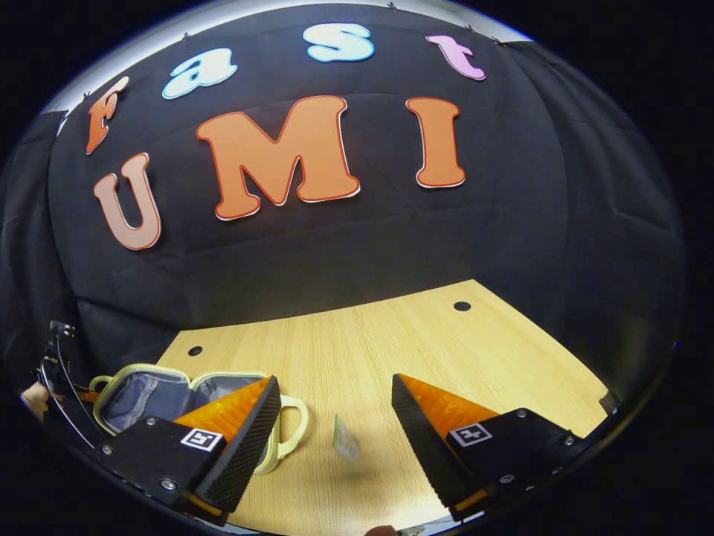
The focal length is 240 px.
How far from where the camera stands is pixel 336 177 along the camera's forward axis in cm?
54.2

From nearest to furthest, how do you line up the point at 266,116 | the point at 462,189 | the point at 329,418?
1. the point at 329,418
2. the point at 266,116
3. the point at 462,189

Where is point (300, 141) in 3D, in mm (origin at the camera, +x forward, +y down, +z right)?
(476, -335, -120)

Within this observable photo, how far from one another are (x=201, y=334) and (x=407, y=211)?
2.595 feet

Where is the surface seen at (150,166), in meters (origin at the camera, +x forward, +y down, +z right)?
(0.395, -0.316, -0.527)

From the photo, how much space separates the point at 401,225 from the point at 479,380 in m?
0.481

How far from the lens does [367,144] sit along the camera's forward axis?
0.513 m

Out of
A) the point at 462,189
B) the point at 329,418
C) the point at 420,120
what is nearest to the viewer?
the point at 329,418

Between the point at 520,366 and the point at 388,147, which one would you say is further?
the point at 388,147

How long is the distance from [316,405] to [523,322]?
23.08 inches

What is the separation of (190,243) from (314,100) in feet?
1.757

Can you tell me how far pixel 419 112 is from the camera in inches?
19.19

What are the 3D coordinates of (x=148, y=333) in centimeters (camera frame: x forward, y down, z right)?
(59.9, 27.4, -75.9)

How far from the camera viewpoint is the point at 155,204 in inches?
17.87

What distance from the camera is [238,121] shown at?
41.2 cm

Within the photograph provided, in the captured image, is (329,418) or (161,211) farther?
(161,211)

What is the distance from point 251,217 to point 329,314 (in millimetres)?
404

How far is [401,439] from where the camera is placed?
0.306m

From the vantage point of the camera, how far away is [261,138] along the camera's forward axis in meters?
0.450

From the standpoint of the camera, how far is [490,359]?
455mm

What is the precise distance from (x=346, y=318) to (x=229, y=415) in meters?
0.617

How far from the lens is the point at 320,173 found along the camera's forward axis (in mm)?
527

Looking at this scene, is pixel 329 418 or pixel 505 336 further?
pixel 505 336
